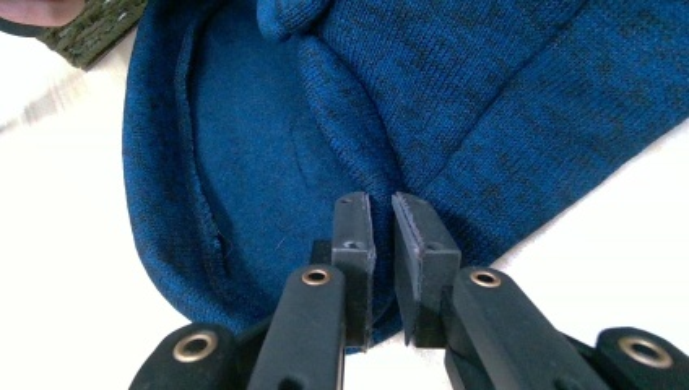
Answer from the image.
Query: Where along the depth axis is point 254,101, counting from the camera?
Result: Point 254,101 sits about 0.166 meters away.
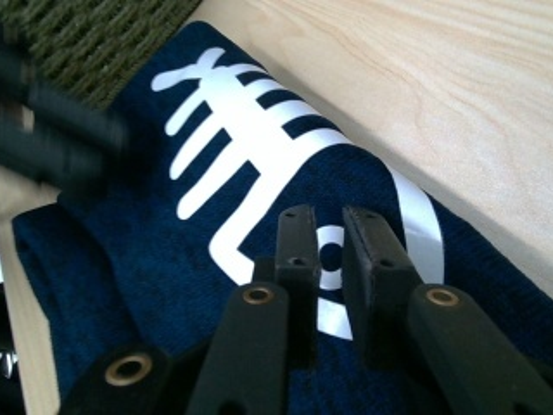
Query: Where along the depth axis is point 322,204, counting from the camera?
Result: Point 322,204 sits about 0.112 meters away.
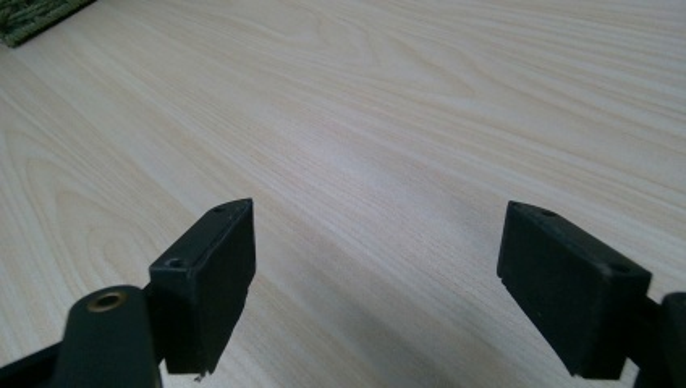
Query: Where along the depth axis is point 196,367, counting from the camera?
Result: Point 196,367 sits about 0.068 meters away.
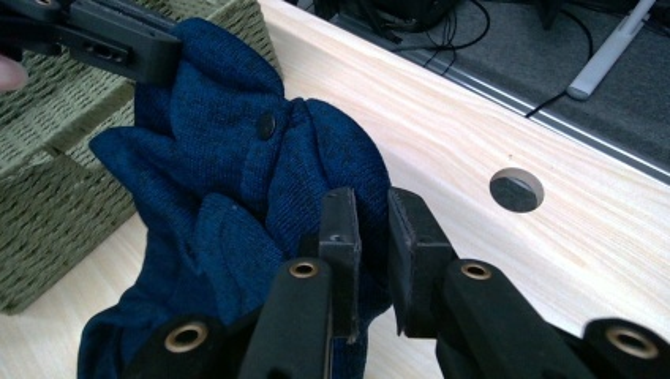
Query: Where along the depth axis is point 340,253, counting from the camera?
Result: Point 340,253 sits about 0.074 meters away.
